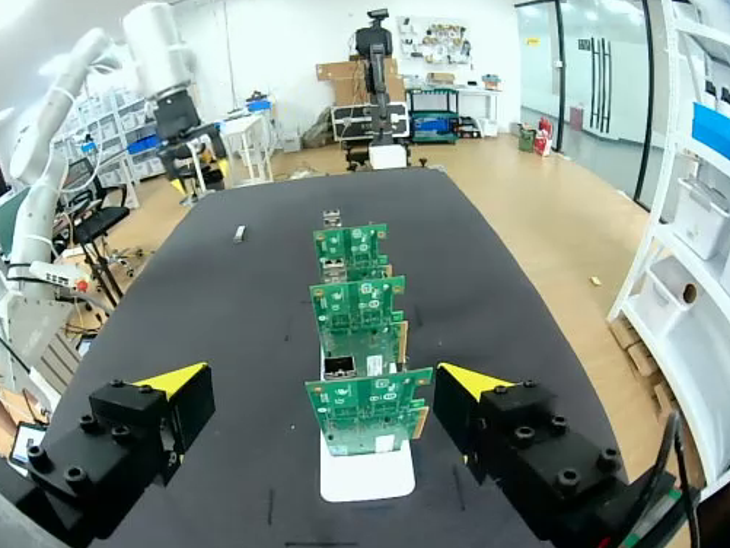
From where the picture was taken, the white holder near (366, 472) is about 0.22 meters away.
The camera depth at the boards near (366, 411) is 0.17 meters.
The distance separating the module near (238, 233) and the boards near (366, 411) is roughly 0.50 meters.
A straight line from point (580, 111) to point (230, 483) would be 4.53 meters long.
As the crow flies, point (414, 115) to point (236, 407) is 3.84 meters.
The distance of the white holder near (366, 472) from point (402, 185) is about 0.62 meters.
Point (402, 185) sits 0.71 meters from the camera.
Point (367, 335) and point (303, 77) are 3.87 meters apart.
